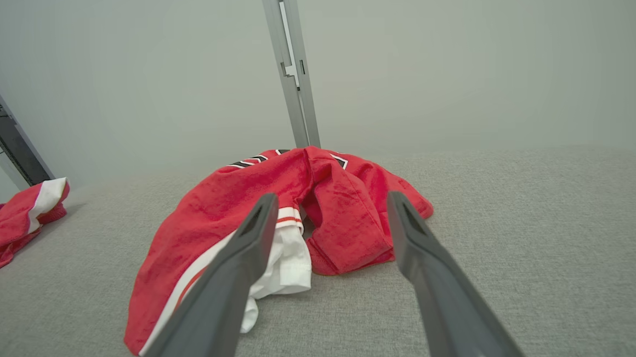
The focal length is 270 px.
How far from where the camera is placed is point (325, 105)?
28.78 inches

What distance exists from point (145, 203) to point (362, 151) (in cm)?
54.0

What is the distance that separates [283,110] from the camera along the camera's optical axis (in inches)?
29.66

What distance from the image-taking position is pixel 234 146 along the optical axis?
2.738 ft

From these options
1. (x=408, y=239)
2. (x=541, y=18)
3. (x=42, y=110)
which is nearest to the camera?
(x=408, y=239)

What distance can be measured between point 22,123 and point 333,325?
131.0 centimetres

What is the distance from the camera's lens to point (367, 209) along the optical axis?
0.744 ft

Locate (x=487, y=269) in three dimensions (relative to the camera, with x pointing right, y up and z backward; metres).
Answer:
(0.141, -0.076, -0.220)

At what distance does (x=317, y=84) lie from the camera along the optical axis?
2.312 feet

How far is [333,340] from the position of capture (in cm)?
19.2

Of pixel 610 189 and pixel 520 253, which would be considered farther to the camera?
pixel 610 189

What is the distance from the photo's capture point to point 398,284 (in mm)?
220

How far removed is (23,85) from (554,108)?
1554 millimetres

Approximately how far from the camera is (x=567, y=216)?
25.8cm

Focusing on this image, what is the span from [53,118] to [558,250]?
1.31 m

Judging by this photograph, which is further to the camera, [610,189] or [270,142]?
[270,142]

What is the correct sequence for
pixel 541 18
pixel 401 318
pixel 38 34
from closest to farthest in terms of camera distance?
1. pixel 401 318
2. pixel 541 18
3. pixel 38 34

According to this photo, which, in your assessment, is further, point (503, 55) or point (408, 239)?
point (503, 55)

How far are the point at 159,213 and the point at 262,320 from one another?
0.831 feet

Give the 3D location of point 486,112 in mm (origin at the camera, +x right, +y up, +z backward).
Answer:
(424, 166, -668)

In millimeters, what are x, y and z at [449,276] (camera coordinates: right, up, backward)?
(35, -26, -70)

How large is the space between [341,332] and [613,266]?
224 millimetres

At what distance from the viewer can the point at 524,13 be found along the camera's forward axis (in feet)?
1.82
